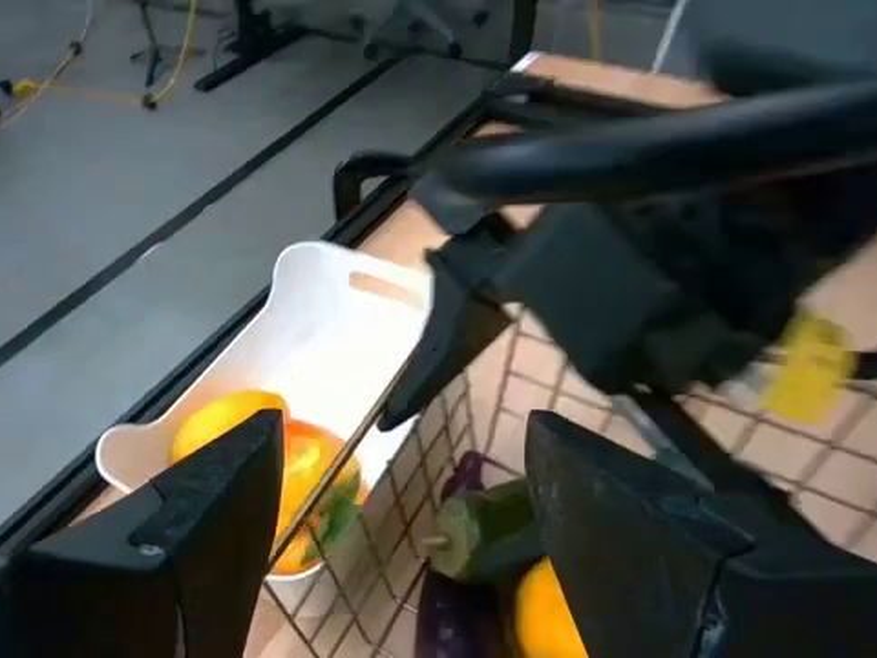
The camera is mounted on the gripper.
Say how far the tool tip is from the long purple eggplant near 461,629. Report lengths in cm. Close to 18.4 cm.
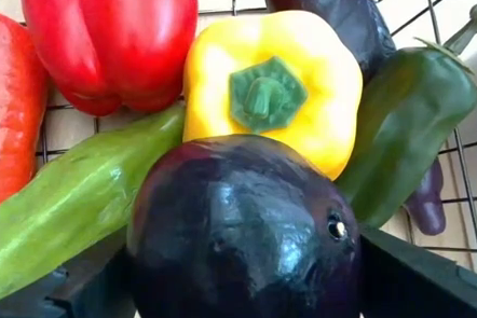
Say how far the tool tip is from the small red pepper near 113,37. Report lengths in cm. Close to 9.1 cm.
